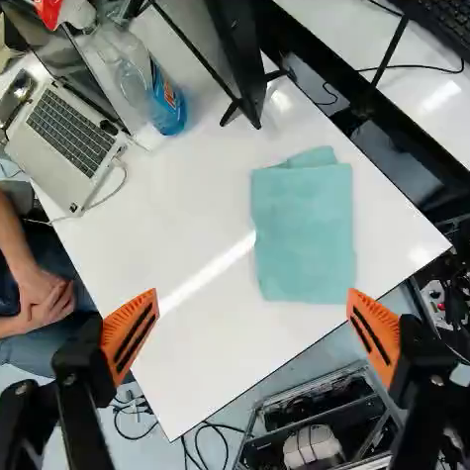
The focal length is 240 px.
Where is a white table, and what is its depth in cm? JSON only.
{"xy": [185, 207], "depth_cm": 48.2}
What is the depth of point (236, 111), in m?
0.475
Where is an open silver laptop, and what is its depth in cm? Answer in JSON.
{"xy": [72, 139], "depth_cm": 54.9}
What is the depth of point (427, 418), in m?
0.089
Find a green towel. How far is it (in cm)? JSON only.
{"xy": [304, 234], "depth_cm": 40.3}
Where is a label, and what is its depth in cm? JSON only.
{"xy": [162, 86], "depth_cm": 41.7}
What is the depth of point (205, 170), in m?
0.480
